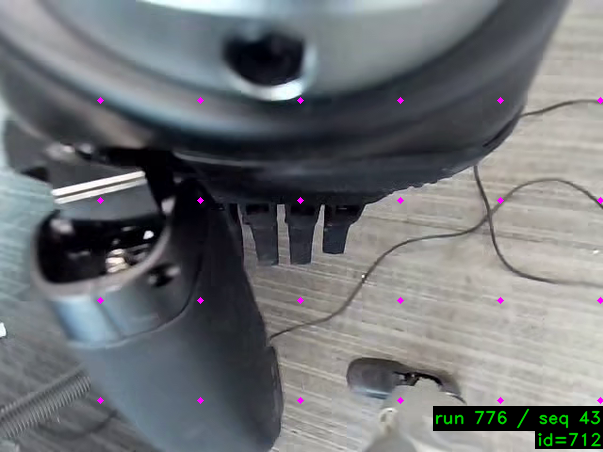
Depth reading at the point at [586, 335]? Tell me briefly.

Around 477 mm.

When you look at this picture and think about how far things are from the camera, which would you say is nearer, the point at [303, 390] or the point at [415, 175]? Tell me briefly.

The nearer one is the point at [415, 175].

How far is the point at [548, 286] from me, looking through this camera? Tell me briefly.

It's 507 mm away.

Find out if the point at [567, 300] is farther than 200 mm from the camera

yes

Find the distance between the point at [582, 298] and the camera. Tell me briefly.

The camera is 489 mm from the point at [582, 298].

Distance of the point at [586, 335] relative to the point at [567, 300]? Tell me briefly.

The distance is about 62 mm.

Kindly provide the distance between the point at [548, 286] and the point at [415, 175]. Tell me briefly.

roughly 611 mm

